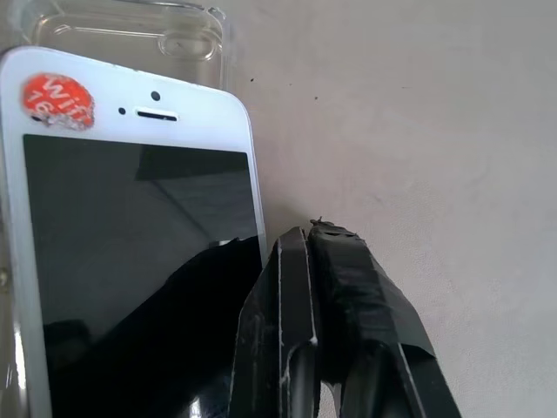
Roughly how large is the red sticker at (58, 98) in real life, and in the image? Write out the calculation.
Actual size ≈ 1.1 cm
Opposite edges: (55, 124), (61, 75)
Size in the image = sqrt((61 - 55)^2 + (124 - 75)^2) = 49 px
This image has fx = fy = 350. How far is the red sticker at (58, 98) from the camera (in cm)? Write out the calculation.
Depth = focal length * actual size / size in the image = 350 * 1.1 / 49 = 7.9 cm
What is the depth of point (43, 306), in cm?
6.7
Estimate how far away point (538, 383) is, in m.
0.116
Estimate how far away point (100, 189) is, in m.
0.080
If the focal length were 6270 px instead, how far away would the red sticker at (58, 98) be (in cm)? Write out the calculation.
Depth = focal length * actual size / size in the image = 6270 * 1.1 / 49 = 140.8 cm
